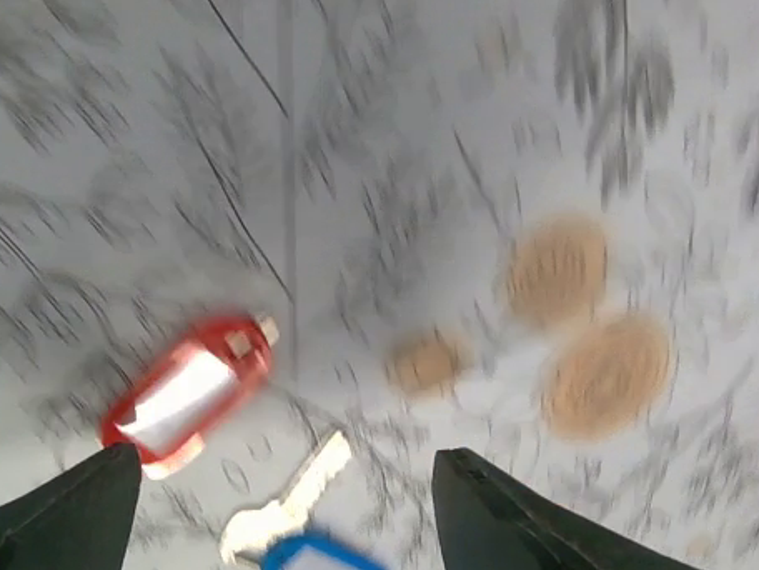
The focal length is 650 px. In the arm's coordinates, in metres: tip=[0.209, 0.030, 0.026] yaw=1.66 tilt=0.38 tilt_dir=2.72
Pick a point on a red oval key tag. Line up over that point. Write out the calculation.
Red oval key tag: at (218, 362)
Going straight down, the gripper lands at: (268, 411)
Error right in the image ~ -0.012 m
Error up in the image ~ 0.015 m
Image right, in the arm's axes = (cos(yaw), sin(yaw)) = (cos(1.66), sin(1.66)) = (-0.089, 0.996)
Image up, in the arm's axes = (-sin(yaw), cos(yaw)) = (-0.996, -0.089)
Move = error right * image right + error up * image up = -0.012 * (-0.089, 0.996) + 0.015 * (-0.996, -0.089) = (-0.014, -0.013) m
Target = tip + move = (0.209, 0.030) + (-0.014, -0.013) = (0.195, 0.017) m
Length of the move = sqrt((-0.014)**2 + (-0.013)**2) = 0.019 m
Lined up to begin with (within 0.02 m)? 0.019 < 0.02, so yes
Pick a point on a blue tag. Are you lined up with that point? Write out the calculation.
Blue tag: at (312, 569)
Going straight down, the gripper lands at: (268, 411)
Error right in the image ~ 0.011 m
Error up in the image ~ -0.057 m
Image right, in the arm's axes = (cos(yaw), sin(yaw)) = (cos(1.66), sin(1.66)) = (-0.089, 0.996)
Image up, in the arm's axes = (-sin(yaw), cos(yaw)) = (-0.996, -0.089)
Move = error right * image right + error up * image up = 0.011 * (-0.089, 0.996) + (-0.057) * (-0.996, -0.089) = (0.056, 0.016) m
Target = tip + move = (0.209, 0.030) + (0.056, 0.016) = (0.265, 0.046) m
Length of the move = sqrt(0.056**2 + 0.016**2) = 0.058 m
Lined up (within 0.02 m)? 0.058 >= 0.02, so no
